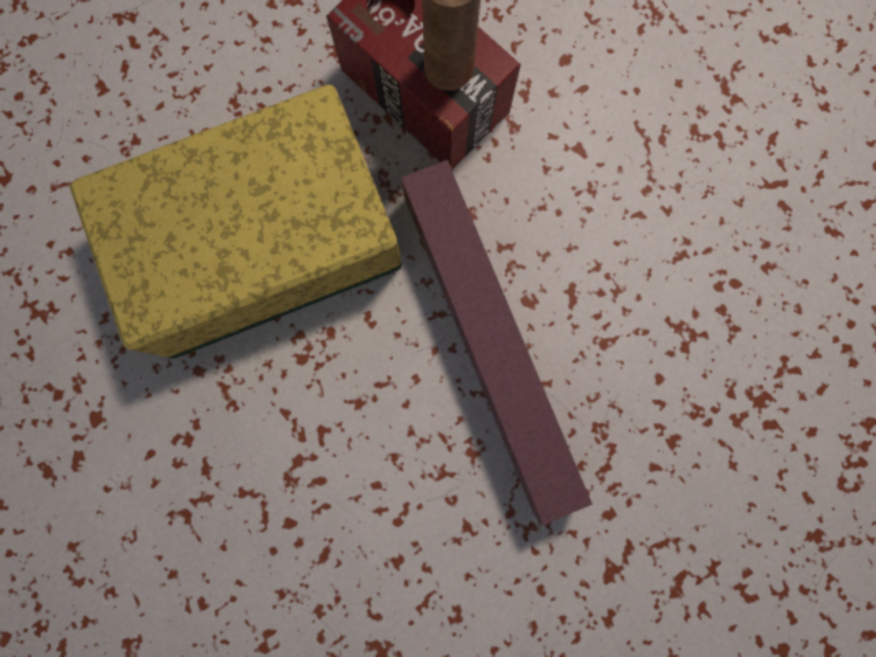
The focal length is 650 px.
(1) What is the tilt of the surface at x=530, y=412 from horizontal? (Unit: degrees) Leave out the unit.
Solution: 0
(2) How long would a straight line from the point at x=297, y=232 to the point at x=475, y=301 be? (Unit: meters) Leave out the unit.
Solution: 0.070
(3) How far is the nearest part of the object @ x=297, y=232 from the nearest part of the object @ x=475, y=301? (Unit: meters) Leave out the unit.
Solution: 0.011
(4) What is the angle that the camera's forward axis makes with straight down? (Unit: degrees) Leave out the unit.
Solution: 8
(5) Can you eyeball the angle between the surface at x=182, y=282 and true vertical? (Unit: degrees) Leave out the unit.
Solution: 90
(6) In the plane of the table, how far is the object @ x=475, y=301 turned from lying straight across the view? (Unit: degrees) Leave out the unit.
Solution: 68
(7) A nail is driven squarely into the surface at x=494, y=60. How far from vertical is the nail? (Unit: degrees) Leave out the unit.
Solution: 0
